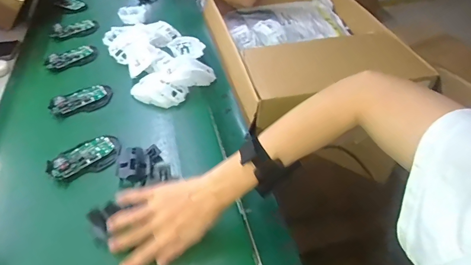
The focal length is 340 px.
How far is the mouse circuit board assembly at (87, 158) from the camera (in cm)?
55.1
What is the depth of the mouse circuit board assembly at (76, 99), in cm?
65.6
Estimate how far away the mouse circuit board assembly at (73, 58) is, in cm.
76.7
